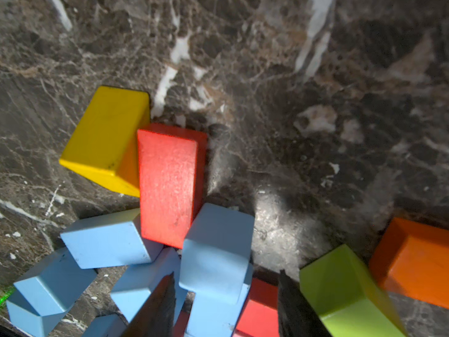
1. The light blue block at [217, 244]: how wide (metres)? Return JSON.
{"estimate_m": 0.029}
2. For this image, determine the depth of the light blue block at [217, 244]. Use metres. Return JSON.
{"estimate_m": 0.091}
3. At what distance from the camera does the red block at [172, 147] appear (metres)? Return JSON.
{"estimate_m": 0.093}
